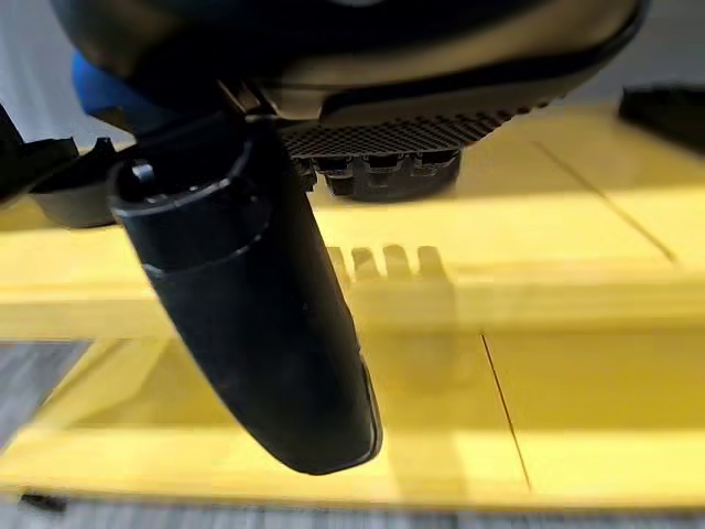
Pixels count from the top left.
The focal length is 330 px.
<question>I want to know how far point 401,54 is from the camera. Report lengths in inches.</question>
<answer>1.8 inches</answer>
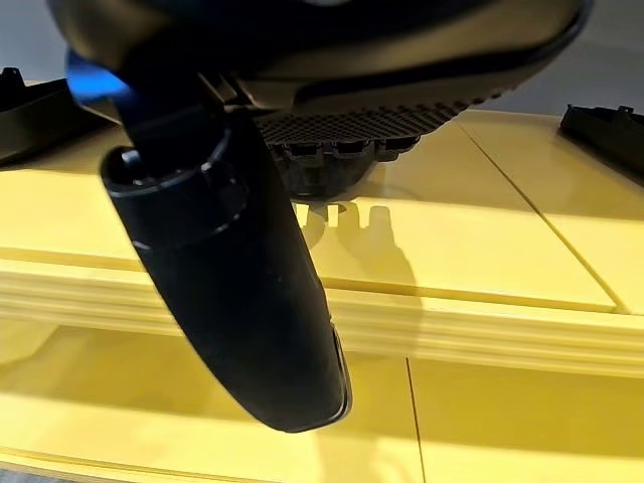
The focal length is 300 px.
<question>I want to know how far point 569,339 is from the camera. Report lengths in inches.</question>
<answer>5.6 inches</answer>
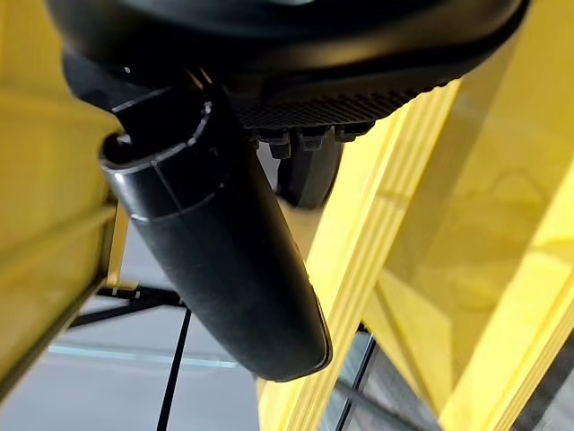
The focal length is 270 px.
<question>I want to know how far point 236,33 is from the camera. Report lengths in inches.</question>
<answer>1.9 inches</answer>
